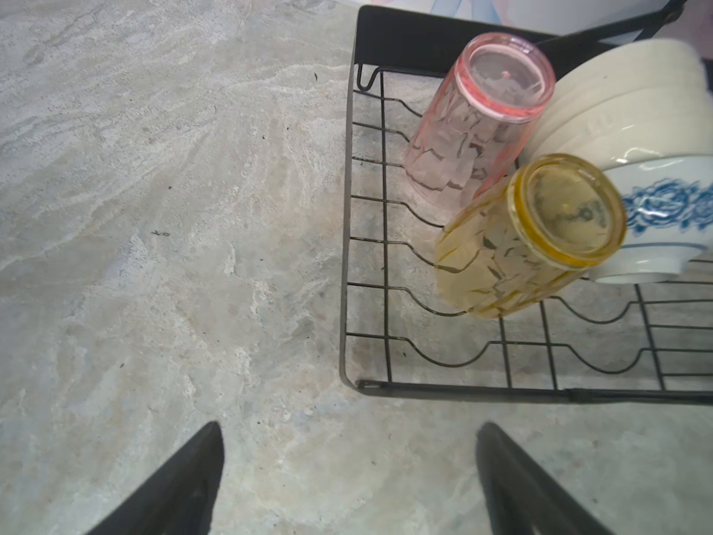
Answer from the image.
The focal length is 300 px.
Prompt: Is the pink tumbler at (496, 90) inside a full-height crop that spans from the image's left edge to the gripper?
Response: no

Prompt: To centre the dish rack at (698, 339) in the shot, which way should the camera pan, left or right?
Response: right

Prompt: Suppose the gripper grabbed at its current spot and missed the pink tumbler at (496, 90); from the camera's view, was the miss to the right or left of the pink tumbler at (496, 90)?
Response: left

